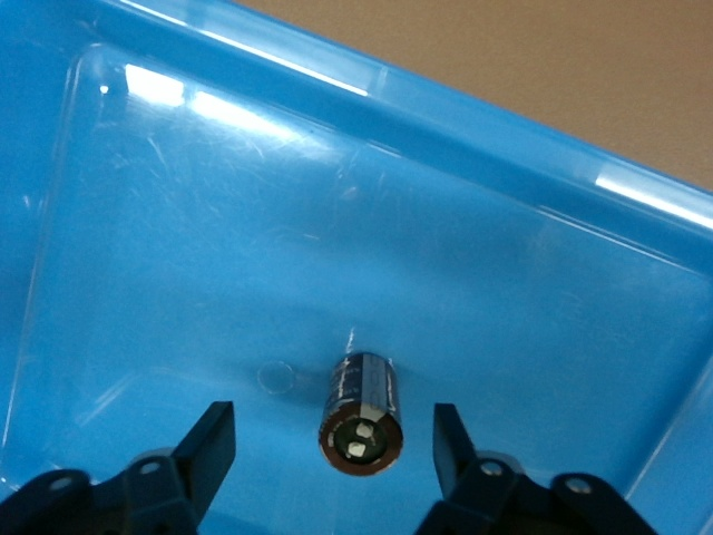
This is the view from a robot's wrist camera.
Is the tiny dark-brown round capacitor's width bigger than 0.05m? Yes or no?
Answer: no
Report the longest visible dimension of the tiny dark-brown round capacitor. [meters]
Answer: ~0.049m
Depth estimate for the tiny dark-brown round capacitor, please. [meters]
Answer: ~0.150m
